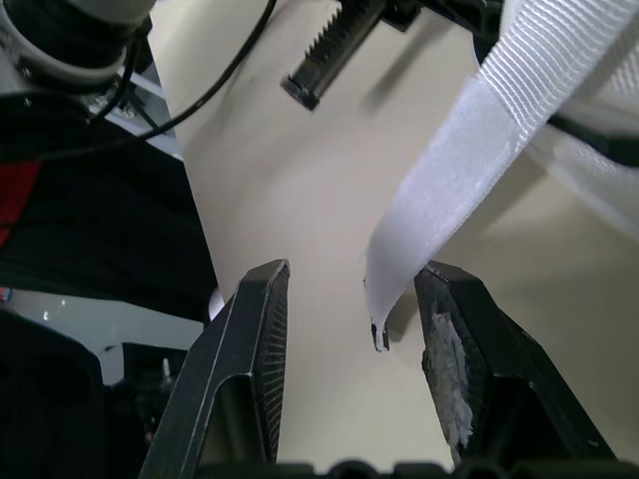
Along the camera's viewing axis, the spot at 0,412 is 165 mm out.
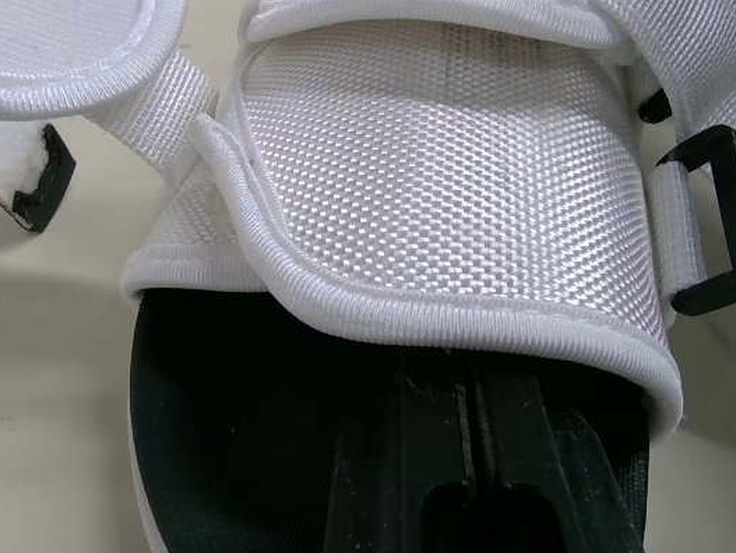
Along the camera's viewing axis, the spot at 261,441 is 88 mm out.
